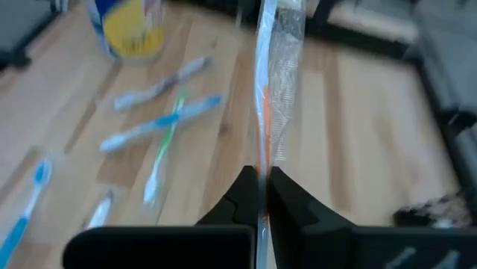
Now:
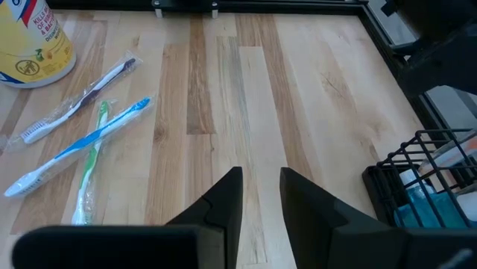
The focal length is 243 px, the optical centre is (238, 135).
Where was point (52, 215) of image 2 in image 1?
[128, 176]
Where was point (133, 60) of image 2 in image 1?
[210, 59]
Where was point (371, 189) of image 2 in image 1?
hidden
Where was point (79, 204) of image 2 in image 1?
[153, 173]
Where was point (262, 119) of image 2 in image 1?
[314, 141]
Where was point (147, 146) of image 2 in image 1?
[212, 138]
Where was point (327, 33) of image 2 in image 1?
[383, 79]
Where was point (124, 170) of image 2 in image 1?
[191, 154]
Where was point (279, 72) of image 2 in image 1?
[334, 103]
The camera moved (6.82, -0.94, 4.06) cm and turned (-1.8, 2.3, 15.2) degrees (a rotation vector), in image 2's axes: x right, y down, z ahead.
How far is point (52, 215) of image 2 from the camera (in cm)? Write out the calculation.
Match in image 1: (128, 176)
Lens distortion: small
With the camera's turn undone = (128, 176) rotated by (1.8, -2.3, -15.2) degrees = (131, 198)
Parallax in x = 131 - 52 = 79 px
Pixels from centre = 131 - 238 = -107 px
Depth = (focal length * move right - pixels from centre * move ahead) / parallax = (243 * 6.82 - (-107) * 4.06) / 79 = (1657.26 - (-434.42)) / 79 = 2091.68 / 79 = 26.5 cm
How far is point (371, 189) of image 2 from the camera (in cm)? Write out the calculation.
Match in image 1: hidden, so can't triangulate
Estimated depth ≈ 29.6 cm
